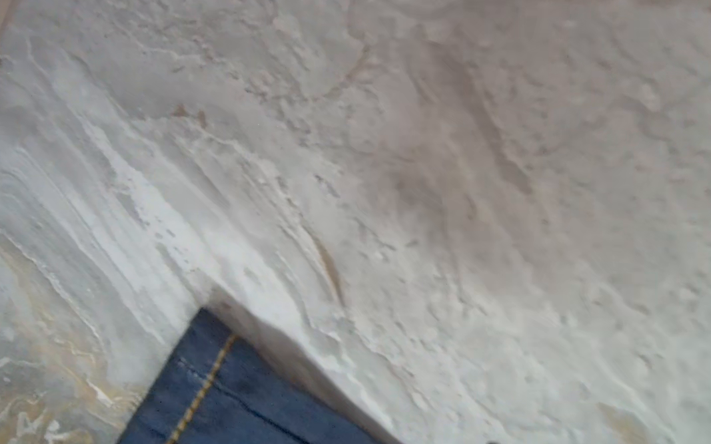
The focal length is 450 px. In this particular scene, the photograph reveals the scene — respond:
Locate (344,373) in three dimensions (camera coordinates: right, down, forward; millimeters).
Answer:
(-3, 43, 136)

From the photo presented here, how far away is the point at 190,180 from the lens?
137 millimetres

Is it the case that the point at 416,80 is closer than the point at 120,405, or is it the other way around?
the point at 416,80

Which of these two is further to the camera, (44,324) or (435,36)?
(44,324)

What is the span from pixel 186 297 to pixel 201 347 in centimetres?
1.6

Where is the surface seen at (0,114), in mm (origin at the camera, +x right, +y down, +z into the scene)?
(-118, -34, 145)

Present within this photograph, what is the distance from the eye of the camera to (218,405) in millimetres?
141

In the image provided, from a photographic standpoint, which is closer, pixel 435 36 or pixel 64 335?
pixel 435 36

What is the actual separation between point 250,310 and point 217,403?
3.0cm

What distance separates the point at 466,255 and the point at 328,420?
0.06 meters

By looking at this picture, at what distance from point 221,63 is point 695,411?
16.0 cm

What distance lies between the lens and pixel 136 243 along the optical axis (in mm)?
142

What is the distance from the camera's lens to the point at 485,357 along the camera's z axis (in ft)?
0.42

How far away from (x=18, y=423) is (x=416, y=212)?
0.15 m

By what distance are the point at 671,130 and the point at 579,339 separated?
5.7cm

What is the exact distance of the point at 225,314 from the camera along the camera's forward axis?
13.9cm

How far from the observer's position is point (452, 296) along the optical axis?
129mm

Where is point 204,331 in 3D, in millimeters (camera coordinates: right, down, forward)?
(-47, 32, 140)

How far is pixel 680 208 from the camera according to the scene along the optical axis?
0.12m

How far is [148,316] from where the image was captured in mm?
143

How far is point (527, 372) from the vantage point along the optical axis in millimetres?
128
